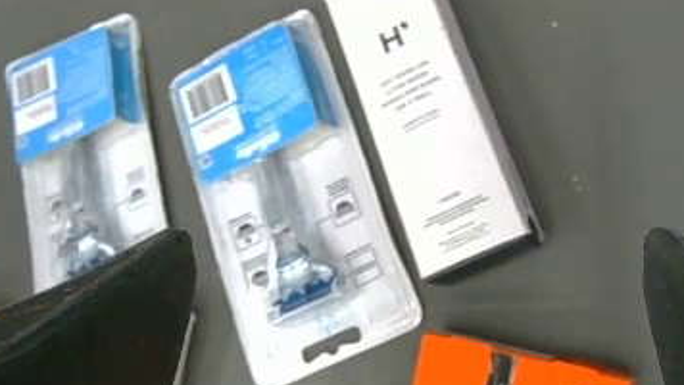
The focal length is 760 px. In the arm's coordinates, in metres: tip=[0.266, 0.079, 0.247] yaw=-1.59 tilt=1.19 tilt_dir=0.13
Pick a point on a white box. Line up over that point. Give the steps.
White box: pixel (460, 193)
Where the gripper would land: (585, 316)
Error right in the picture ≈ -0.050 m
Error up in the picture ≈ 0.056 m
Picture right, in the arm's axes = (cos(yaw), sin(yaw)) = (cos(-1.59), sin(-1.59)) = (-0.019, -1.000)
Picture up, in the arm's axes = (-sin(yaw), cos(yaw)) = (1.000, -0.019)
Move = error right × picture right + error up × picture up = -0.050 × (-0.019, -1.000) + 0.056 × (1.000, -0.019) = (0.057, 0.049) m
Goal = tip + move = (0.266, 0.079) + (0.057, 0.049) = (0.323, 0.128) m
Length of the move = √(0.057² + 0.049²) = 0.075 m
Lined up to begin with (within 0.02 m)? 0.075 ≥ 0.02, so no
